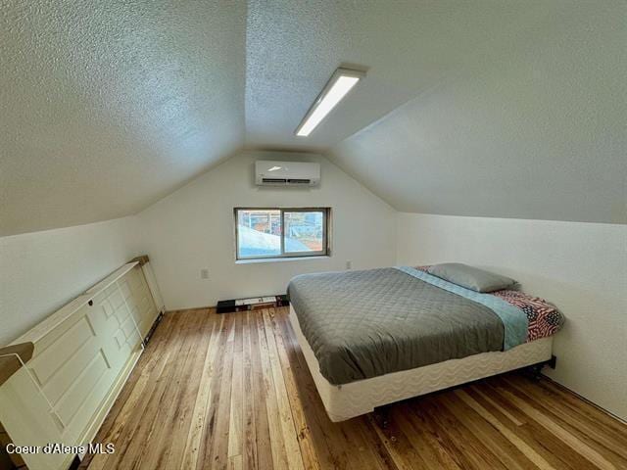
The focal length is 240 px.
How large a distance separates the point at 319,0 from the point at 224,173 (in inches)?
108

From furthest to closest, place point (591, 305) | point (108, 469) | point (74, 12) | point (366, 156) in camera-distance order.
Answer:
point (366, 156) > point (591, 305) > point (108, 469) > point (74, 12)

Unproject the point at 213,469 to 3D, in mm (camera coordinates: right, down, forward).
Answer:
(-576, 1347, 1396)

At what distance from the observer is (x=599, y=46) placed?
99cm

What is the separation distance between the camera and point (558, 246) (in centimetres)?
206

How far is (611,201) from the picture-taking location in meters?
1.59

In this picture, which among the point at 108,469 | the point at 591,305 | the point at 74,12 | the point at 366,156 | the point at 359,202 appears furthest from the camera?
the point at 359,202

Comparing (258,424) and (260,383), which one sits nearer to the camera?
(258,424)

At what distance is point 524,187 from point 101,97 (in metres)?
2.72

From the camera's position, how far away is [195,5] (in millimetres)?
810

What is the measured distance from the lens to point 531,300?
2129 millimetres

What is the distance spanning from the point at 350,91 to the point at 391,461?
7.69 feet

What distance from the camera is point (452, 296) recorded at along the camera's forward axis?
222 centimetres

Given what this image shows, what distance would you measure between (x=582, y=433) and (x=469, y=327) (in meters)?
0.94

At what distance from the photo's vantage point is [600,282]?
71.2 inches

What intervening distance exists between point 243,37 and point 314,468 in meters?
2.28

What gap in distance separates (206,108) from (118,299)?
205cm

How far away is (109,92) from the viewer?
94 cm

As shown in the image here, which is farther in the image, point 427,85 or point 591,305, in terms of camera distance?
point 591,305

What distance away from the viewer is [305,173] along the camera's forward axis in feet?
11.4

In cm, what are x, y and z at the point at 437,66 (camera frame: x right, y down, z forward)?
(69, -94, 135)

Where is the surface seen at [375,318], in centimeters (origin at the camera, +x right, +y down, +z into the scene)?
(46, 62, 180)
